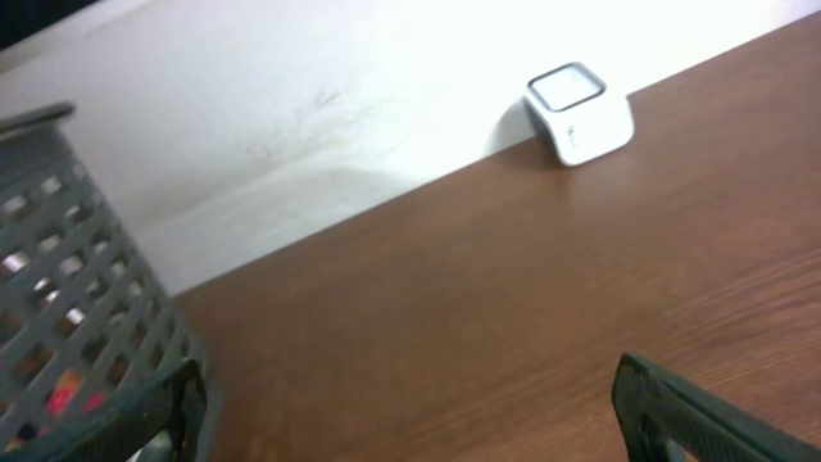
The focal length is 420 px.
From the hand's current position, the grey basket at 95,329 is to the left.
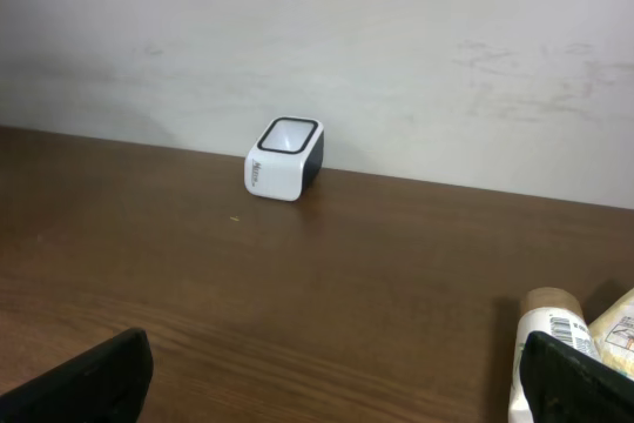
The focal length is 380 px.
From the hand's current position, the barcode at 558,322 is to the right.
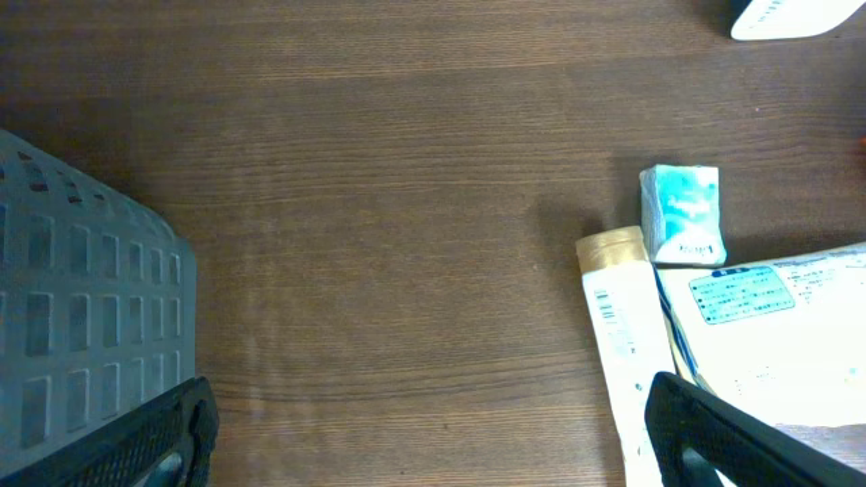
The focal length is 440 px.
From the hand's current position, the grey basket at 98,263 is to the left.
